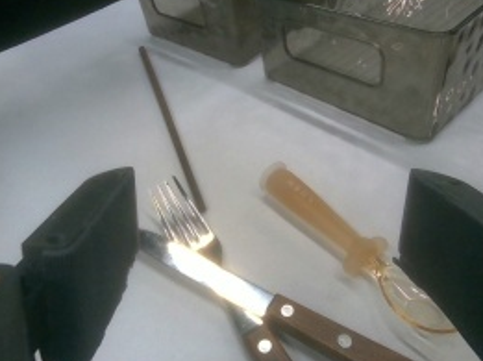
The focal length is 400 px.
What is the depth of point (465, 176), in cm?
23.5
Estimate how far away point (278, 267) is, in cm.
21.4
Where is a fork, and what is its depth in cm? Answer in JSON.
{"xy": [185, 224], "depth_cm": 24.6}
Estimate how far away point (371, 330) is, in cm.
18.1
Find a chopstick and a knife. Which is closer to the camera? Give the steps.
Chopstick: pixel (141, 49), depth: about 43.0 cm
Knife: pixel (335, 341), depth: about 16.9 cm
Depths: 16.9 < 43.0
Answer: knife
